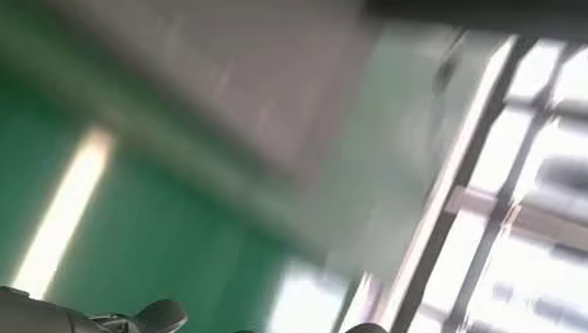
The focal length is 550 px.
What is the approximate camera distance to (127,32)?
26.8 centimetres

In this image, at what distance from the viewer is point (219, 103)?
0.329 metres

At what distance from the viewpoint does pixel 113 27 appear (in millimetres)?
260

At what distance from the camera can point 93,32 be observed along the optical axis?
0.852 feet
